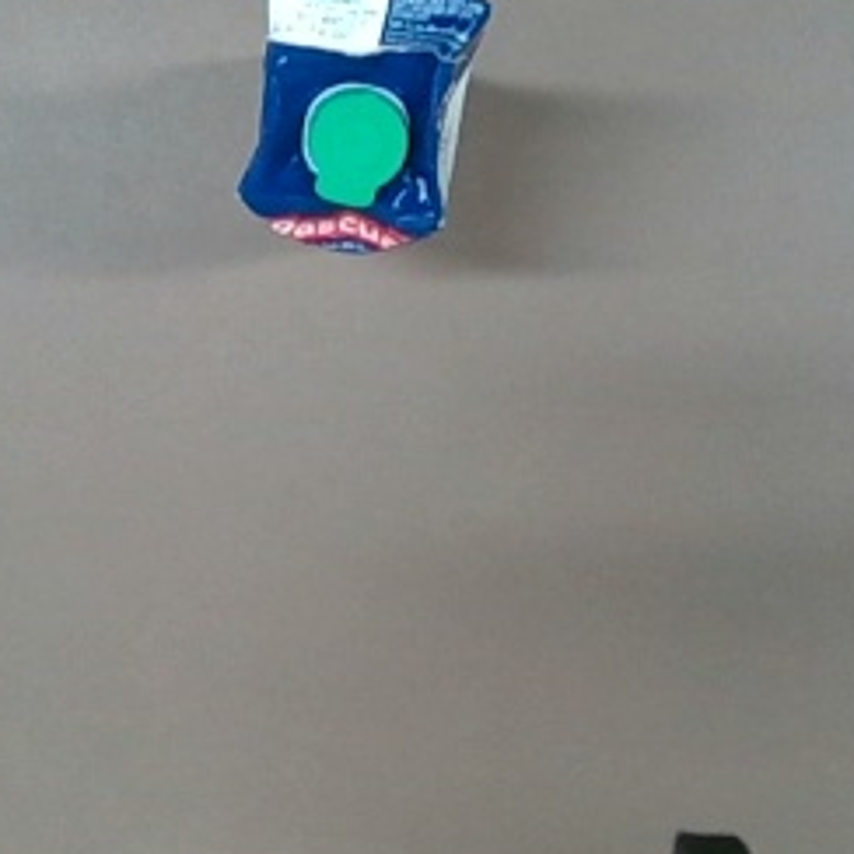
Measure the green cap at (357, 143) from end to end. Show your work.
True size ≈ 3.6 cm
Opposite edges: (357, 85), (357, 204)
Size in pixels = 204 − 85 = 119 px
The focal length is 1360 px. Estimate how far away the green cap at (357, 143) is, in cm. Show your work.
Distance = focal length × true size ÷ size in pixels = 1360 × 3.6 ÷ 119 = 41.1 cm
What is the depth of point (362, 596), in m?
0.63
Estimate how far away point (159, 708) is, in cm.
63.8
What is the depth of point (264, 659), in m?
0.64
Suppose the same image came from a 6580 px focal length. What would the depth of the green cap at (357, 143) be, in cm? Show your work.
Distance = focal length × true size ÷ size in pixels = 6580 × 3.6 ÷ 119 = 199.1 cm
